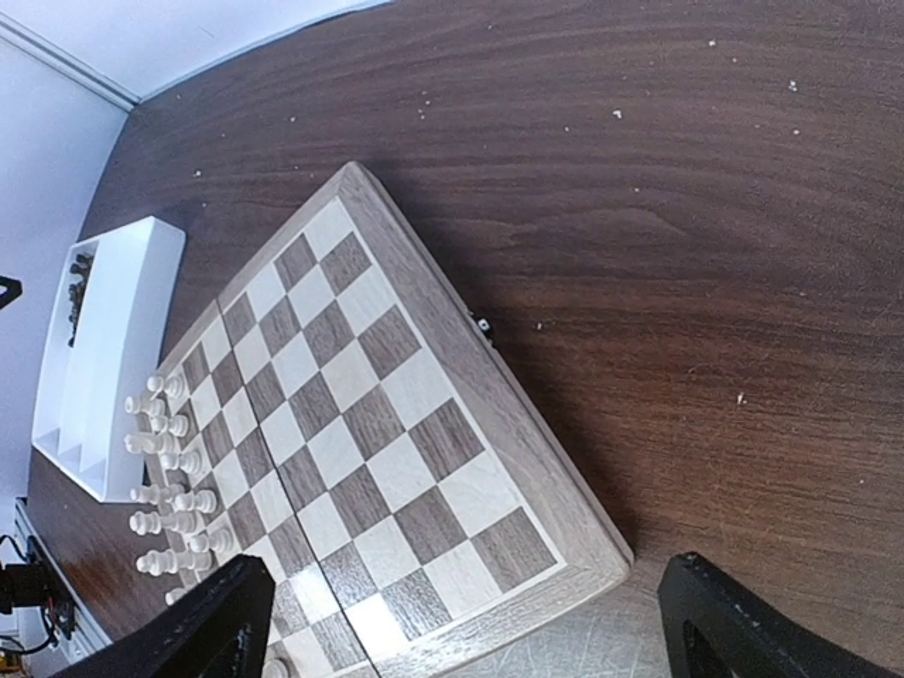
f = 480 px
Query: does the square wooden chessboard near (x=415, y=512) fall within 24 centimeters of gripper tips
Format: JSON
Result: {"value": true}
